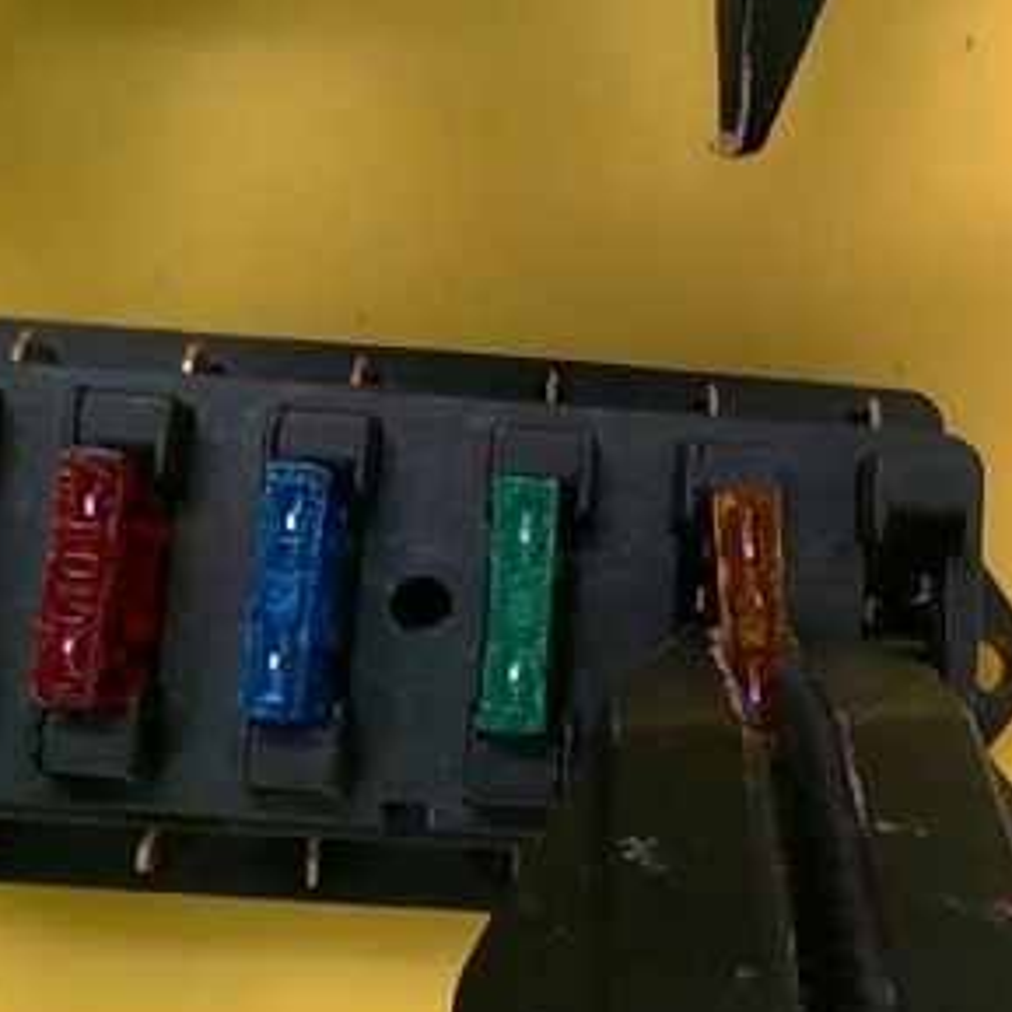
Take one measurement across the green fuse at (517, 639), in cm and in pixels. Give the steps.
True size ≈ 1.9 cm
Opposite edges: (511, 738), (528, 476)
Apparent size = √((528 − 511)² + (738 − 476)²) = 263 px
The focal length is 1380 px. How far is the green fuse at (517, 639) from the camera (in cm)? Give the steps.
Distance from the camera = focal length × true size / apparent size = 1380 × 1.9 / 263 = 10.0 cm
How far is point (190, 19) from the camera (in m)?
0.133
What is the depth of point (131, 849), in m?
0.117
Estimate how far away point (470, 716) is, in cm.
10.3
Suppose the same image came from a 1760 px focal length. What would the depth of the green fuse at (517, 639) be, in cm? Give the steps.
Distance from the camera = focal length × true size / apparent size = 1760 × 1.9 / 263 = 12.7 cm
